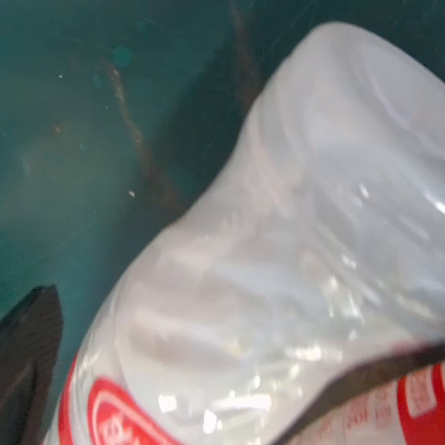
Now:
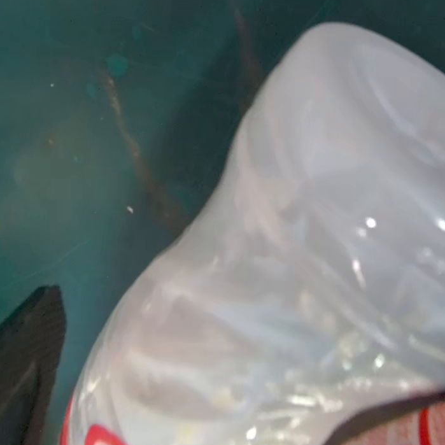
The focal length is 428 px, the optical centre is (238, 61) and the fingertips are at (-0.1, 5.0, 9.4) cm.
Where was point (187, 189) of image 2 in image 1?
[186, 173]
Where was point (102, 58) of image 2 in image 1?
[108, 50]
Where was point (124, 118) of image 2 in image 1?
[128, 107]
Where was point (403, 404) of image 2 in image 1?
[385, 367]
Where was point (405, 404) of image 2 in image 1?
[386, 368]
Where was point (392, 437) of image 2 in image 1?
[372, 401]
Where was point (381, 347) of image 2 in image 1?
[371, 304]
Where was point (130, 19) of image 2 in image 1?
[135, 14]
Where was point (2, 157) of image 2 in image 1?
[11, 146]
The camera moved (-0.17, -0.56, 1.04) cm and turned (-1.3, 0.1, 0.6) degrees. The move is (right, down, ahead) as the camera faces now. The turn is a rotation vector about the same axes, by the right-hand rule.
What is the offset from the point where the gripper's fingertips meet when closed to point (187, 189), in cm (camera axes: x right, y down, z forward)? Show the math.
In image 1: (186, 173)
Lens distortion: small
With the camera's turn undone = (186, 173) rotated by (1.3, -0.1, -0.6) degrees = (187, 163)
Disparity in y = 163 - 189 = -26 px
Pixels from centre = 163 - 61 = 102 px
Depth = (focal length · move down - pixels from centre · move ahead) / disparity = (428 · (-0.56) - 102 · 1.04) / (-26) = (-239.68 - 106.08) / (-26) = -345.76 / (-26) = 13.3 cm
Right of the camera ≈ -1.6 cm
Down from the camera ≈ 3.7 cm
Offset = (right, down, depth) - fingertips = (-1.6, 3.7, 13.3) - (-0.1, 5.0, 9.4) = (-1.5, -1.3, 3.9) cm
If I closed now, would that point be between the fingertips? no
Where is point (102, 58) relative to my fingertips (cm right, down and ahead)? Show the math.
In image 1: (108, 50)
Lens distortion: small
With the camera's turn undone = (108, 50) rotated by (1.3, -0.1, -0.6) degrees = (107, 42)
Disparity in y = 42 - 58 = -16 px
Pixels from centre = 42 - 61 = -19 px
Depth = (focal length · move down - pixels from centre · move ahead) / disparity = (428 · (-0.56) - (-19) · 1.04) / (-16) = (-239.68 - (-19.76)) / (-16) = -219.92 / (-16) = 13.7 cm
Right of the camera = (x - centre x) · depth / focal length = (102 - 238) · 13.7 / 428 = -4.4 cm
Down from the camera = (y - centre y) · depth / focal length = (58 - 61) · 13.7 / 428 = -0.1 cm
Offset = (right, down, depth) - fingertips = (-4.4, -0.1, 13.7) - (-0.1, 5.0, 9.4) = (-4.3, -5.1, 4.3) cm
If I closed now, would that point be between the fingertips? no
